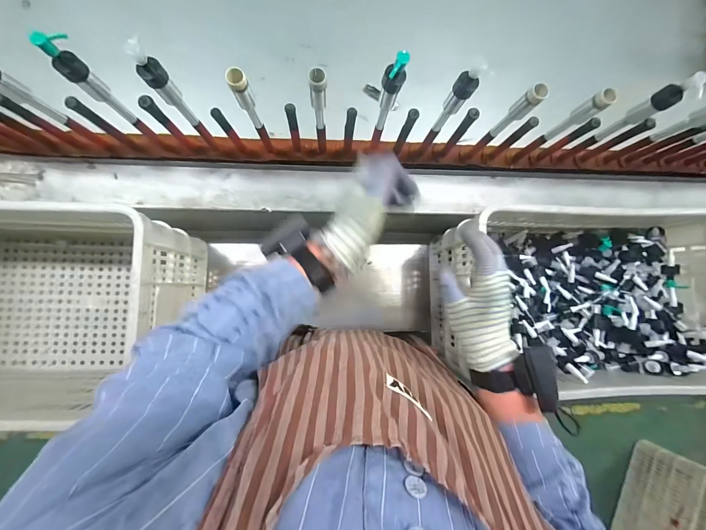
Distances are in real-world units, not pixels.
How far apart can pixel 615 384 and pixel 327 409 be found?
71.2 cm

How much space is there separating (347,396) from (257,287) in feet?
0.565

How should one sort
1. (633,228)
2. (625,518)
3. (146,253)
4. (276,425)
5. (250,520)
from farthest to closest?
(625,518) → (633,228) → (146,253) → (276,425) → (250,520)

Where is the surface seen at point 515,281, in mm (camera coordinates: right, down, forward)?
(389, 39, 717)

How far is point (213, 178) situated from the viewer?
62.5 centimetres

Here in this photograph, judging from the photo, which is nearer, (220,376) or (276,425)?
(276,425)

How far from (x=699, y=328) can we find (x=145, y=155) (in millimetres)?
1195

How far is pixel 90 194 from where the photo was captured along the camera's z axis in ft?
1.931

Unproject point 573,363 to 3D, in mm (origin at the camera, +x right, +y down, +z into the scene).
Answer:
(434, 195, 590)

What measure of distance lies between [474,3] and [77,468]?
113.5cm

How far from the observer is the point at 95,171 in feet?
1.947

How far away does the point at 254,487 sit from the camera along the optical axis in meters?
0.171

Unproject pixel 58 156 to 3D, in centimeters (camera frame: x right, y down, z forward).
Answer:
(-58.8, -21.7, 59.9)

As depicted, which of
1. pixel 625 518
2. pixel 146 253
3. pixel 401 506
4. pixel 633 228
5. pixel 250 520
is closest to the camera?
pixel 250 520

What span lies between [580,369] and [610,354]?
0.103 m

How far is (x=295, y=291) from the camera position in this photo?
369mm

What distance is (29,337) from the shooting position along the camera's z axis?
0.719m

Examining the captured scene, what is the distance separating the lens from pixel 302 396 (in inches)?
9.63

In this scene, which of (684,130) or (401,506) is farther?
(684,130)

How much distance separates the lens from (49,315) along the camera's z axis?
28.94 inches

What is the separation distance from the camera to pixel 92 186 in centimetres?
59.0

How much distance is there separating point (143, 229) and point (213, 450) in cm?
43.7
